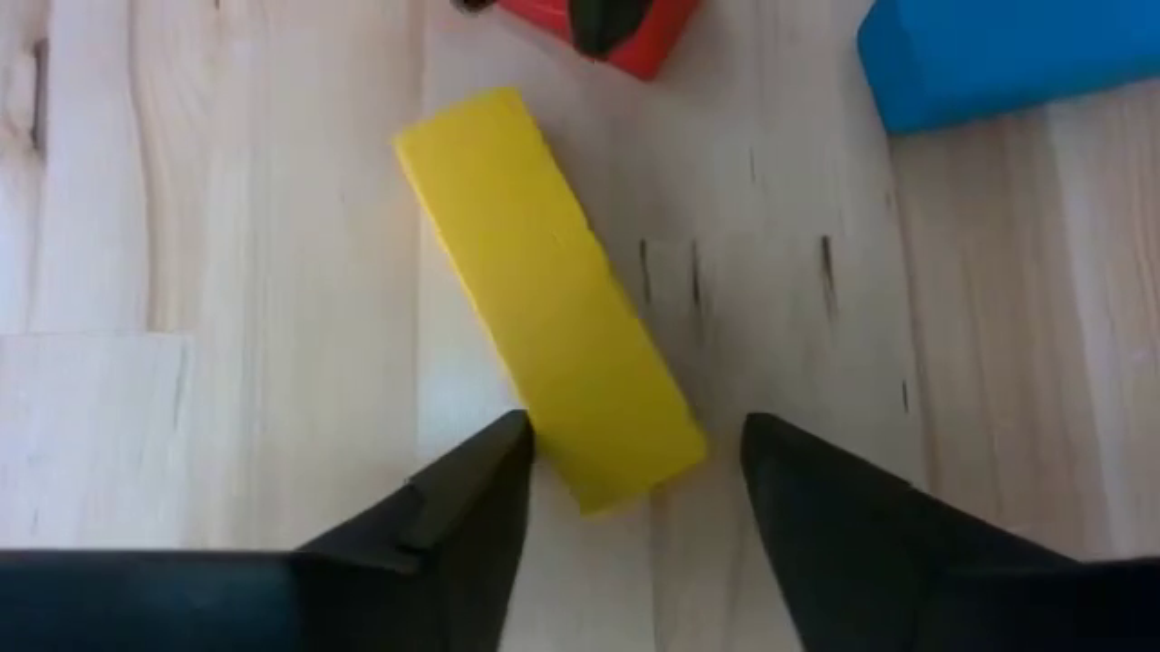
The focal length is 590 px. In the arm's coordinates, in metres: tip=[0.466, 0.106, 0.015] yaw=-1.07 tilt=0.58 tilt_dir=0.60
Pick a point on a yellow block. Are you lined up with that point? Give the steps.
Yellow block: at (618, 431)
Where the gripper would land: (639, 434)
Offset right in the picture ≈ -0.004 m
Offset up in the picture ≈ 0.000 m
Picture right, in the arm's axes = (cos(yaw), sin(yaw)) = (cos(-1.07), sin(-1.07)) = (0.480, -0.877)
Picture up, in the arm's axes = (-sin(yaw), cos(yaw)) = (0.877, 0.480)
Move = offset right * picture right + offset up * picture up = -0.004 * (0.480, -0.877) + 0.000 * (0.877, 0.480) = (-0.002, 0.004) m
Target = tip + move = (0.466, 0.106) + (-0.002, 0.004) = (0.464, 0.110) m
Distance to move = sqrt((-0.002)^2 + 0.004^2) = 0.004 m
Lined up (within 0.02 m)? 0.004 < 0.02, so yes
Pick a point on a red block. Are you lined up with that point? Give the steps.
Red block: at (638, 55)
Where the gripper would land: (639, 434)
Offset right in the picture ≈ 0.001 m
Offset up in the picture ≈ 0.073 m
Picture right, in the arm's axes = (cos(yaw), sin(yaw)) = (cos(-1.07), sin(-1.07)) = (0.480, -0.877)
Picture up, in the arm's axes = (-sin(yaw), cos(yaw)) = (0.877, 0.480)
Move = offset right * picture right + offset up * picture up = 0.001 * (0.480, -0.877) + 0.073 * (0.877, 0.480) = (0.065, 0.034) m
Target = tip + move = (0.466, 0.106) + (0.065, 0.034) = (0.531, 0.140) m
Distance to move = sqrt(0.065^2 + 0.034^2) = 0.073 m
Lined up (within 0.02 m)? 0.073 >= 0.02, so no
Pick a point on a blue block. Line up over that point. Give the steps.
Blue block: at (968, 60)
Where the gripper would land: (639, 434)
Offset right in the picture ≈ 0.063 m
Offset up in the picture ≈ 0.068 m
Picture right, in the arm's axes = (cos(yaw), sin(yaw)) = (cos(-1.07), sin(-1.07)) = (0.480, -0.877)
Picture up, in the arm's axes = (-sin(yaw), cos(yaw)) = (0.877, 0.480)
Move = offset right * picture right + offset up * picture up = 0.063 * (0.480, -0.877) + 0.068 * (0.877, 0.480) = (0.090, -0.023) m
Target = tip + move = (0.466, 0.106) + (0.090, -0.023) = (0.556, 0.083) m
Distance to move = sqrt(0.090^2 + (-0.023)^2) = 0.093 m
Lined up before moving (within 0.02 m)? 0.093 >= 0.02, so no
